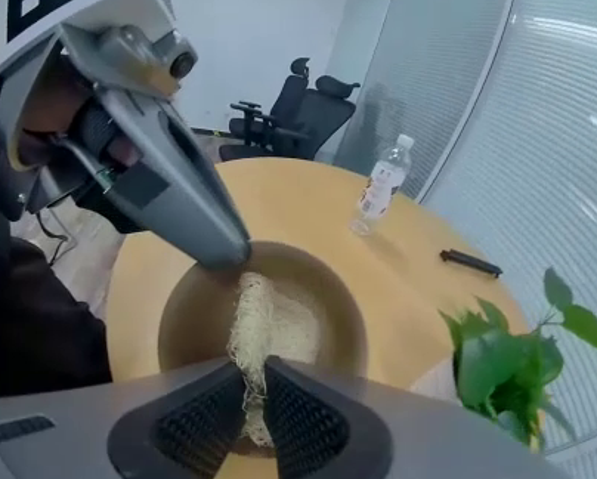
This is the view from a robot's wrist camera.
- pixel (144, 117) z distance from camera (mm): 74
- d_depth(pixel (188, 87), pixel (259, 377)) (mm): 2094
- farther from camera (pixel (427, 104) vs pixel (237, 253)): pixel (427, 104)
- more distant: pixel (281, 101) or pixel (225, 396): pixel (281, 101)
